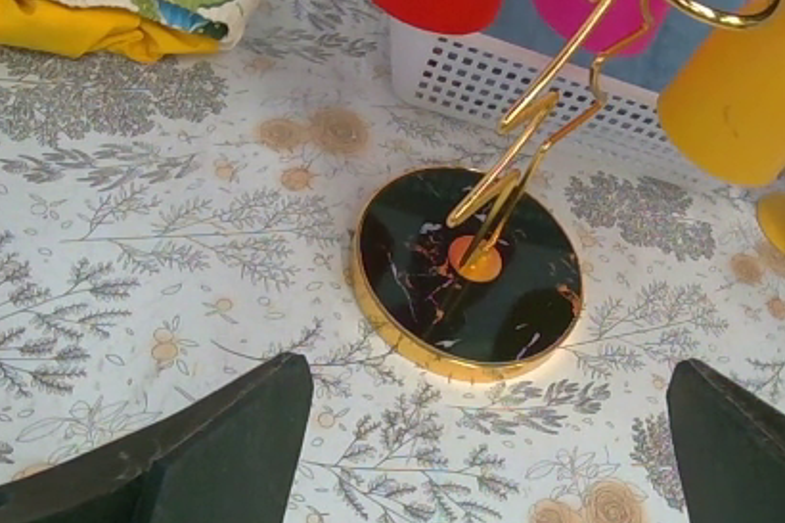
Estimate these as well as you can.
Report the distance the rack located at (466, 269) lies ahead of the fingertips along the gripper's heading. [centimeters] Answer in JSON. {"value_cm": 22.4}
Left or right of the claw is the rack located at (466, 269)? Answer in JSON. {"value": "left"}
